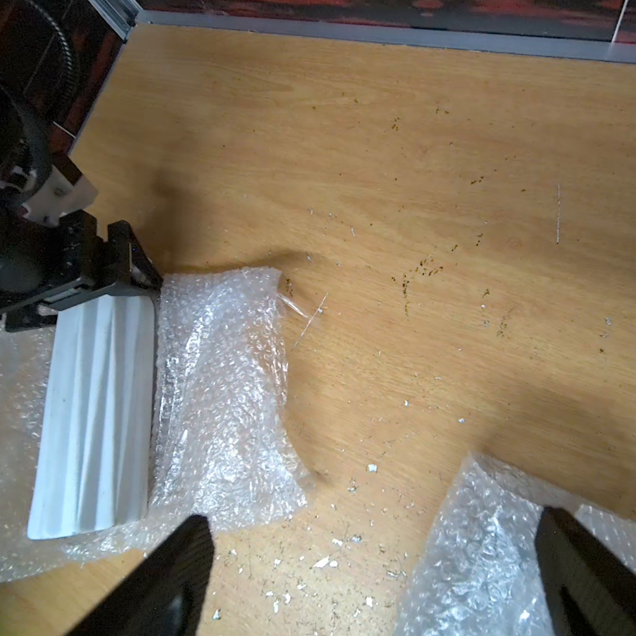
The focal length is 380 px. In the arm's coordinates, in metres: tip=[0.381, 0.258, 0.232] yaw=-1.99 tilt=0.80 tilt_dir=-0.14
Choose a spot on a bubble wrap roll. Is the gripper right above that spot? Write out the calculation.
Bubble wrap roll: pixel (471, 606)
Spot straight below the gripper: (442, 472)
Error right in the picture ≈ 0.020 m
Error up in the picture ≈ -0.054 m
Picture right, in the arm's axes = (cos(yaw), sin(yaw)) = (cos(-1.99), sin(-1.99)) = (-0.407, -0.913)
Picture up, in the arm's axes = (-sin(yaw), cos(yaw)) = (0.913, -0.407)
Move = error right × picture right + error up × picture up = 0.020 × (-0.407, -0.913) + (-0.054) × (0.913, -0.407) = (-0.057, 0.004) m
Goal = tip + move = (0.381, 0.258) + (-0.057, 0.004) = (0.324, 0.262) m
Distance to move = √((-0.057)² + 0.004²) = 0.057 m
Lined up (within 0.02 m)? 0.057 ≥ 0.02, so no
